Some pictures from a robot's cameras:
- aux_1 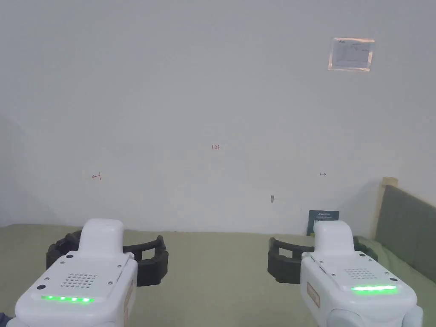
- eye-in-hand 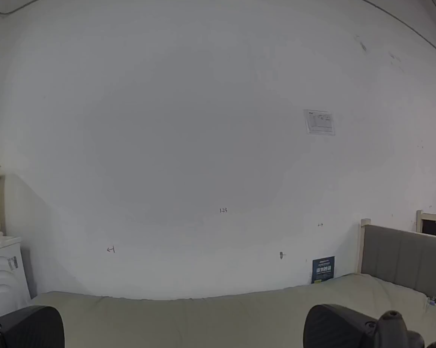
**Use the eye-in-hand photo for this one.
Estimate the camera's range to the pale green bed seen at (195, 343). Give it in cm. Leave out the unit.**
60.3

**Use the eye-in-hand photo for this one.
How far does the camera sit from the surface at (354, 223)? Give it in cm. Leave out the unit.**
124.6

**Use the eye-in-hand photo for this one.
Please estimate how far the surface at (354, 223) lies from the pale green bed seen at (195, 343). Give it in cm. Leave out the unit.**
122.5

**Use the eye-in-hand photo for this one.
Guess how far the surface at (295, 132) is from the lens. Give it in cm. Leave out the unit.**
125.1

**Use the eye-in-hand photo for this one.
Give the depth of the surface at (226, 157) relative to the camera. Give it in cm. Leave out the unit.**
118.3

